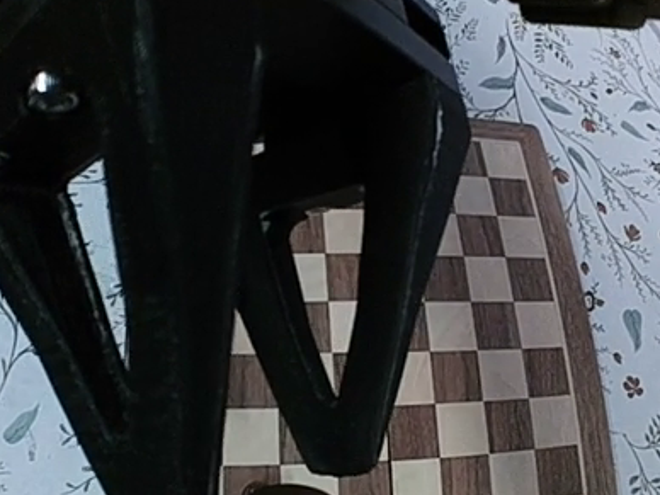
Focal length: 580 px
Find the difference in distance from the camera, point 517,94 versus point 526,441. The depth of point 517,94 exceeds that of point 526,441 by 16.3 centimeters.
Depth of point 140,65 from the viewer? Looking through the camera, point 140,65 is about 5.7 centimeters away.
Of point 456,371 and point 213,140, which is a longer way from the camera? Ranking point 456,371 and point 213,140 by depth, the farther comes out as point 456,371.
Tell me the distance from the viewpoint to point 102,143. The depth of point 102,143 is 6.3 centimeters.
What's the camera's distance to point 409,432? From where the picture was taken, point 409,432 is about 30.2 centimeters away.
